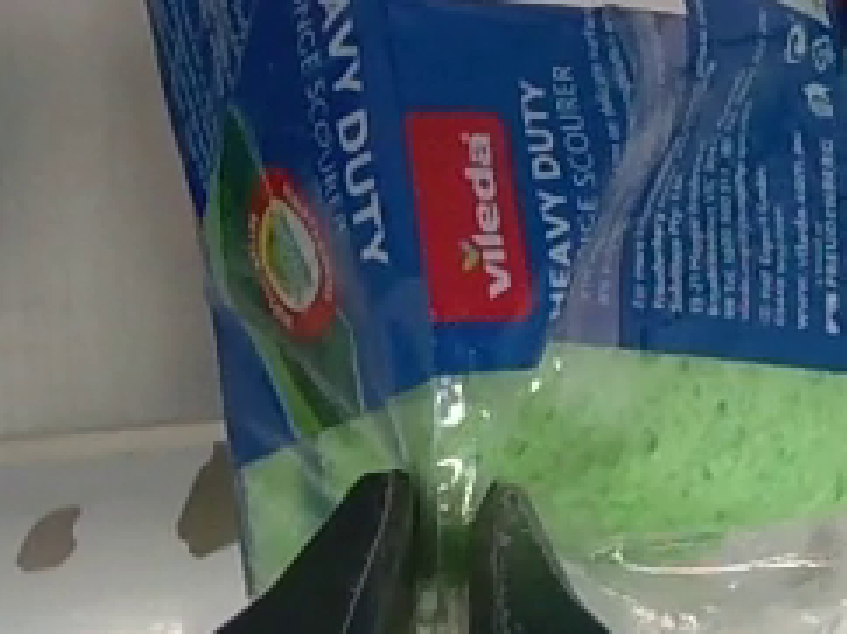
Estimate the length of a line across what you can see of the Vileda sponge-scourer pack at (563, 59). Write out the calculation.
Physical size ≈ 8.3 cm
Endpoints: (177, 131), (824, 12)
Size in the image = √((824 - 177)² + (131 - 12)²) = 658 px
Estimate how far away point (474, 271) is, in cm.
13.7
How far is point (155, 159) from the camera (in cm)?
21.3
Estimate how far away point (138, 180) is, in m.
0.211
